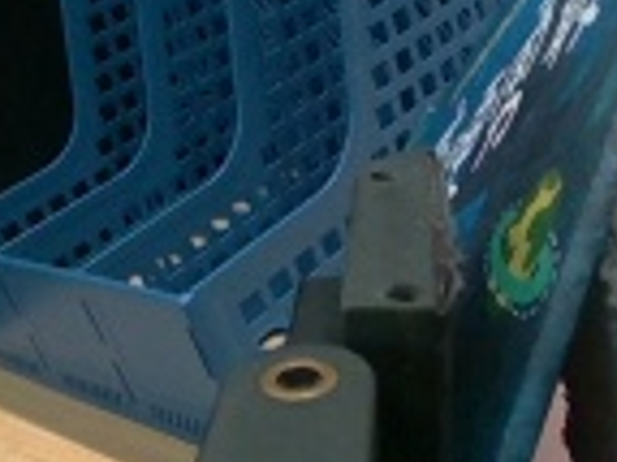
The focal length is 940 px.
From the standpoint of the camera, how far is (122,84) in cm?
63.1

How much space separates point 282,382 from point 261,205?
1.445ft

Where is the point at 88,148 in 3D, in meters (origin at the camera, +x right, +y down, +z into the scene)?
(-0.138, -0.054, 0.620)

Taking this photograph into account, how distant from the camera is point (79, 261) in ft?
1.771

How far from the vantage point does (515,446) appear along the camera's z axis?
75 millimetres

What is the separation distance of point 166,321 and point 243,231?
0.117 m

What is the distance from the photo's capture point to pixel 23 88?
1.375 metres

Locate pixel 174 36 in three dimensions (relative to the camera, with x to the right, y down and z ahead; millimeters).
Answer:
(-76, -114, 557)

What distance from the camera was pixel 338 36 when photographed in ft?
1.738

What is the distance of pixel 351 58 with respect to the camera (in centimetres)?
43.1

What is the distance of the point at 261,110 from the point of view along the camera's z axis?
0.507 metres

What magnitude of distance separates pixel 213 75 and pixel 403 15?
0.513 feet

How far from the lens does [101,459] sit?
468 millimetres

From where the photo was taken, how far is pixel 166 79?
1.828 feet

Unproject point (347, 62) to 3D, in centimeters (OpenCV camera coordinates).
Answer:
(1.9, -7.8, 43.1)

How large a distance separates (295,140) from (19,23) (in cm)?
95.9
